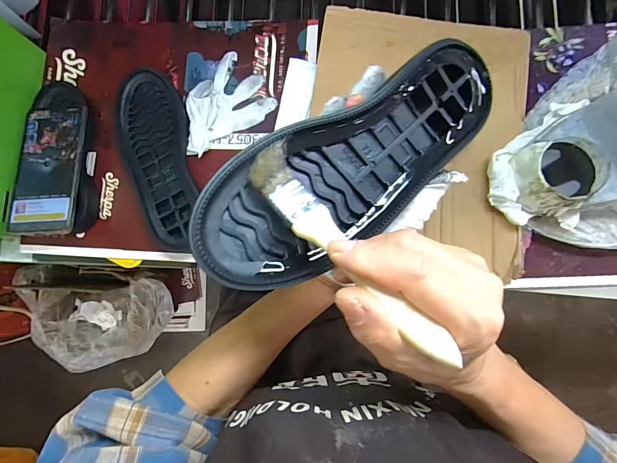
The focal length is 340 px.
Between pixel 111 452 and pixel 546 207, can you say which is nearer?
pixel 111 452

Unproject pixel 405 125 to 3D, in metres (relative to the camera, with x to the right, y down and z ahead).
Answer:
(0.069, -0.075, 0.245)

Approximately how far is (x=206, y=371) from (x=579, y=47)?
23.00 inches

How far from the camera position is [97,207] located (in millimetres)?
453

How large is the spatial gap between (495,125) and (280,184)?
0.341m

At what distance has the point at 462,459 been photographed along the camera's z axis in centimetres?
20.0

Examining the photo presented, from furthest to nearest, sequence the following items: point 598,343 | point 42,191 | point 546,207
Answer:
point 598,343 → point 42,191 → point 546,207

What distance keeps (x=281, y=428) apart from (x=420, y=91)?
240mm

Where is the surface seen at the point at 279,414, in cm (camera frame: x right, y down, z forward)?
(-1.8, 11.5, 21.7)

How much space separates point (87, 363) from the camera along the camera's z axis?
98.2 cm

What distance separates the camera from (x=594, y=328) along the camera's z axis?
1.148 meters

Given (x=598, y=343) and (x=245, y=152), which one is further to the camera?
(x=598, y=343)

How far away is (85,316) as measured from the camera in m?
1.053

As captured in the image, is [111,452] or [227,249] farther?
[111,452]

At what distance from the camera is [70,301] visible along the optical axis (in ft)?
3.711

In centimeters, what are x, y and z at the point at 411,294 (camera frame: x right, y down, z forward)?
(4.7, 2.9, 15.8)

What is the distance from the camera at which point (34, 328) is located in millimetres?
1021

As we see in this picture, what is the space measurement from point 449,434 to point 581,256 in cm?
32.6

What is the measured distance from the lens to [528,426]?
24.6 cm

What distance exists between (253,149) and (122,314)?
1033 millimetres

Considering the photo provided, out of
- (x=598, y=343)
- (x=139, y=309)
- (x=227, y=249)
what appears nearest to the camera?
(x=227, y=249)

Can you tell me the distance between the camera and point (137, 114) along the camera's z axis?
461 mm

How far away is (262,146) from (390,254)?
10.2 centimetres
